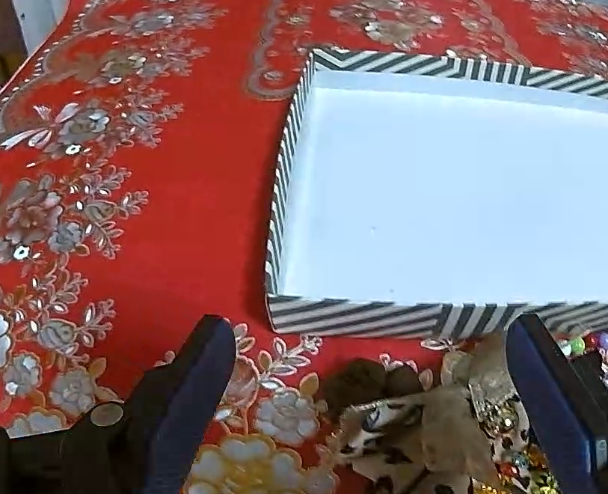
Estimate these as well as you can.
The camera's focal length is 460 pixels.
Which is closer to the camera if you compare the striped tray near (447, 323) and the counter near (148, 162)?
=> the striped tray
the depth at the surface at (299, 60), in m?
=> 0.402 m
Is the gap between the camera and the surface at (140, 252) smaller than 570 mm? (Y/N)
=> Y
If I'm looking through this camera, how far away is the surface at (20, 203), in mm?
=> 299 mm
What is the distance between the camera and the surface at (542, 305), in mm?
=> 188 mm
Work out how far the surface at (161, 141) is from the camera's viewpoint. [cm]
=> 33.3 cm
